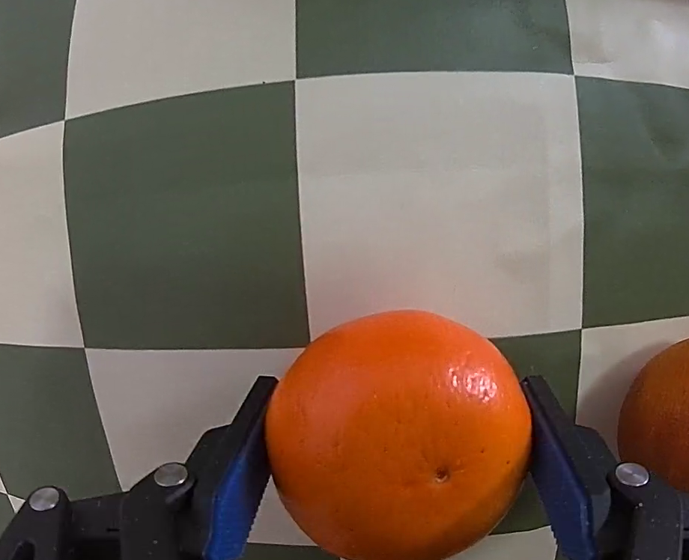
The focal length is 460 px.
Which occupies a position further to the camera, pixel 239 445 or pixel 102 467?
pixel 102 467

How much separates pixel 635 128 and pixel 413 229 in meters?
0.074

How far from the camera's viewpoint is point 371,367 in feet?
0.282

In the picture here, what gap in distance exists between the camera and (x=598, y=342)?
122 mm

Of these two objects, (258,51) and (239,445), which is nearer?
(239,445)

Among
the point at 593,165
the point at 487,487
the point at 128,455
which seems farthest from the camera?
the point at 128,455

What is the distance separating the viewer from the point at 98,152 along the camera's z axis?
0.124 metres

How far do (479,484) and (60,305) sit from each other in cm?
13.7

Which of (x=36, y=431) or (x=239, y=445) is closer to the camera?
(x=239, y=445)

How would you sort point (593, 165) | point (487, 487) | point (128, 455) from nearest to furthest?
point (487, 487) < point (593, 165) < point (128, 455)

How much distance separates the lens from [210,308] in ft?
0.424

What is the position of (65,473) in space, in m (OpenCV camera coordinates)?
(-0.113, 0.077, 0.147)

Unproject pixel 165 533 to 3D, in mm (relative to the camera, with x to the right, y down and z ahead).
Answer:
(-30, 40, 61)

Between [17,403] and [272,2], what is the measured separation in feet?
0.559

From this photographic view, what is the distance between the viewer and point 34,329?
0.137 m

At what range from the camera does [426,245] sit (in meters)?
0.121

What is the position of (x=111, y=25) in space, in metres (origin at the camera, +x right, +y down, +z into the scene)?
(-0.077, -0.080, 0.117)

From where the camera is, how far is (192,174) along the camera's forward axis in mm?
123

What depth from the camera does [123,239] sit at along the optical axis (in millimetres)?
128

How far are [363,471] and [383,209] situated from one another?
6.8 centimetres

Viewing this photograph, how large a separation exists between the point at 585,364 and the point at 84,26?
194mm

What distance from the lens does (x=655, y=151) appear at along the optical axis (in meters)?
0.111
